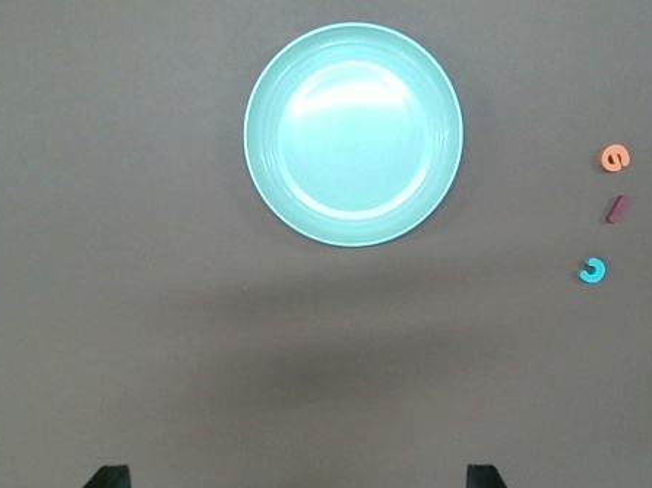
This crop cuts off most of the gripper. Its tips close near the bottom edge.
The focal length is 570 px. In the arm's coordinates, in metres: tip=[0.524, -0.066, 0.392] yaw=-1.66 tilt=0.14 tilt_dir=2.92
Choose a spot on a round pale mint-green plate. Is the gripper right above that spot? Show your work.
Round pale mint-green plate: pixel (353, 122)
Spot straight below the gripper: (332, 240)
Error right in the picture ≈ 0.021 m
Error up in the picture ≈ 0.107 m
Picture right, in the arm's axes = (cos(yaw), sin(yaw)) = (cos(-1.66), sin(-1.66)) = (-0.089, -0.996)
Picture up, in the arm's axes = (-sin(yaw), cos(yaw)) = (0.996, -0.089)
Move = error right × picture right + error up × picture up = 0.021 × (-0.089, -0.996) + 0.107 × (0.996, -0.089) = (0.105, -0.030) m
Target = tip + move = (0.524, -0.066) + (0.105, -0.030) = (0.629, -0.096) m
Distance to move = √(0.105² + (-0.030)²) = 0.109 m
Lined up (within 0.02 m)? 0.109 ≥ 0.02, so no
